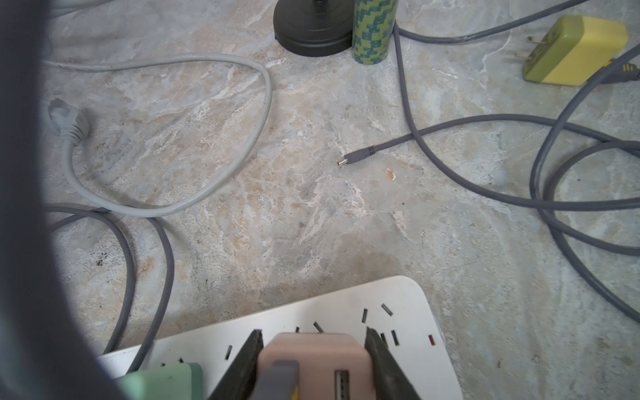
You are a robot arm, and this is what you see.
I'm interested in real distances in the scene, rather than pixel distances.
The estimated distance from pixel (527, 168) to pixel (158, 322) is 0.313 m.
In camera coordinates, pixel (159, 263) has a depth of 0.190 m.
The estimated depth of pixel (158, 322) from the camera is 0.163 m.
